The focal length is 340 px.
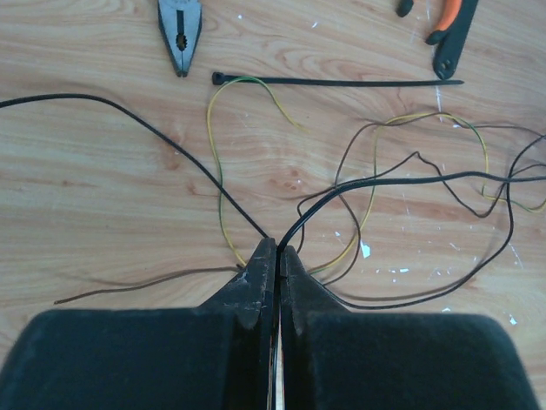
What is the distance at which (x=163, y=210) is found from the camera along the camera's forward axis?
227 millimetres

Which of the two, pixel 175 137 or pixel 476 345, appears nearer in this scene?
pixel 476 345

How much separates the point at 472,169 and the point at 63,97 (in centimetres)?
34.5

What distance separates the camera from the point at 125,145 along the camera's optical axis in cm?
22.4

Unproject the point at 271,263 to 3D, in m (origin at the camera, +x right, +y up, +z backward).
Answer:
(0.000, -0.020, -0.116)

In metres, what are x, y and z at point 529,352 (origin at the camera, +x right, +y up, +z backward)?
(0.251, -0.144, -0.322)

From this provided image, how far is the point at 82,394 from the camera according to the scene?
0.096ft

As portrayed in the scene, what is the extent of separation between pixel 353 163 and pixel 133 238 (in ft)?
0.581

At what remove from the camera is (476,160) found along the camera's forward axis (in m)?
0.327

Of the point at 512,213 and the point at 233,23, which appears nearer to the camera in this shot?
the point at 233,23

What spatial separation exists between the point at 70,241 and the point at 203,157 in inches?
3.89

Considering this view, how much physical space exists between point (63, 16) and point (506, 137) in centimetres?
40.1

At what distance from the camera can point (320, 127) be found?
0.898ft

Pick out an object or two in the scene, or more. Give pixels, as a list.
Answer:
- zip tie [338, 82]

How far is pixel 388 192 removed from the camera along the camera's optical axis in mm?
289

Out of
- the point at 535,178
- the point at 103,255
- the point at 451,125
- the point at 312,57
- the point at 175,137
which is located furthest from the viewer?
the point at 535,178

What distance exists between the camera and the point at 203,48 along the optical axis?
249mm

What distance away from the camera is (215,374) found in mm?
33
